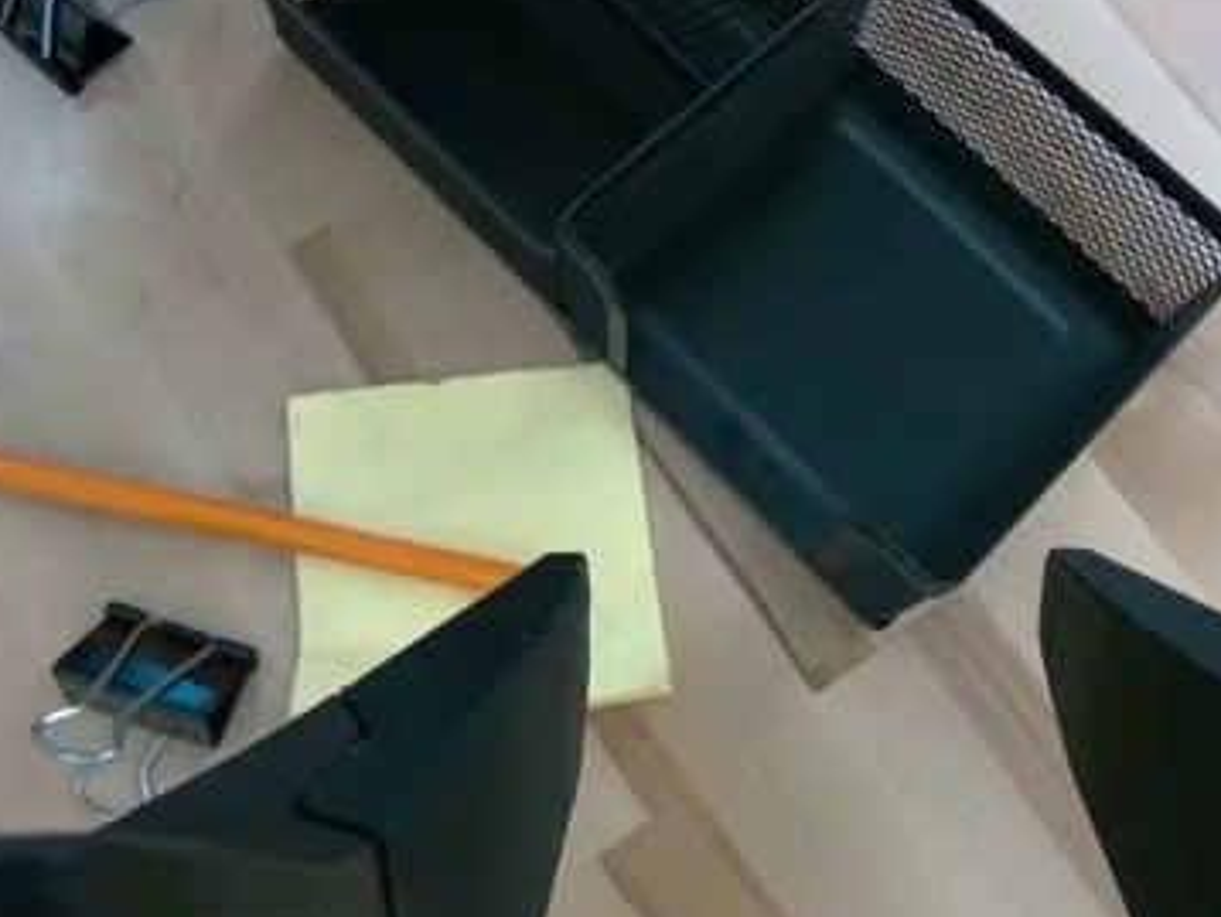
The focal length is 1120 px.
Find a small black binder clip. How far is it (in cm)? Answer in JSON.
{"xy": [151, 669], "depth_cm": 22.3}
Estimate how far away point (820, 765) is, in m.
0.239
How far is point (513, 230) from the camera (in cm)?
23.3
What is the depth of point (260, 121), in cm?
27.0
